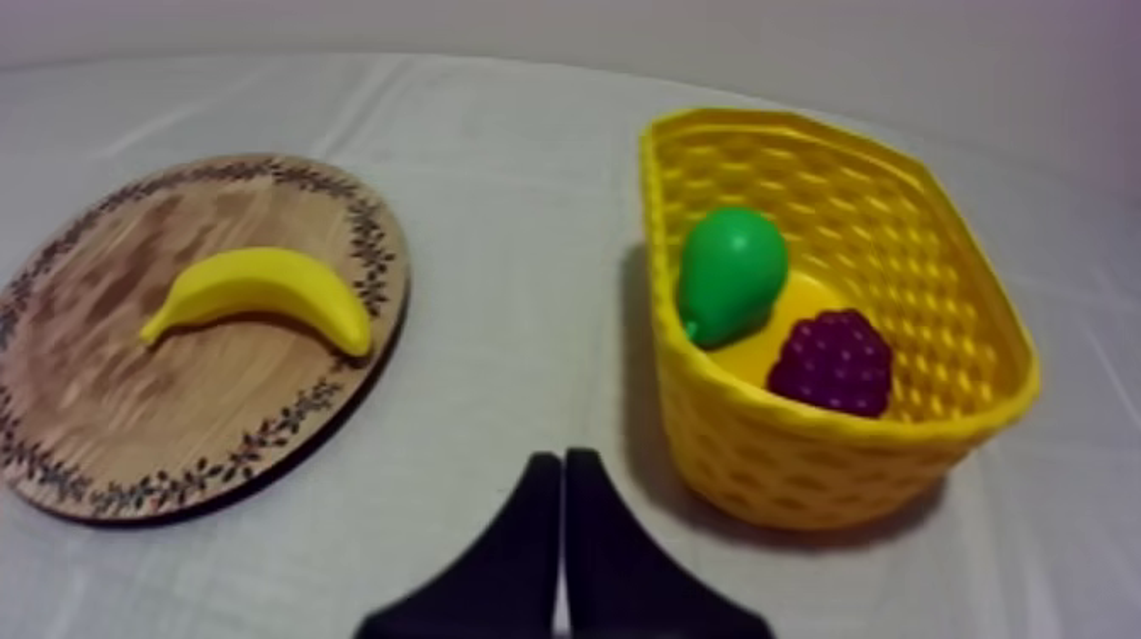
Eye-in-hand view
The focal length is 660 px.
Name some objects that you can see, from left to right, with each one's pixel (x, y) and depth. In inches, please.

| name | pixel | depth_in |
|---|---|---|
| round wooden board | [97, 425] | 10.9 |
| yellow toy banana | [297, 286] | 12.5 |
| green toy pear | [734, 264] | 13.5 |
| purple toy grapes | [837, 361] | 12.1 |
| yellow basket | [865, 225] | 15.1 |

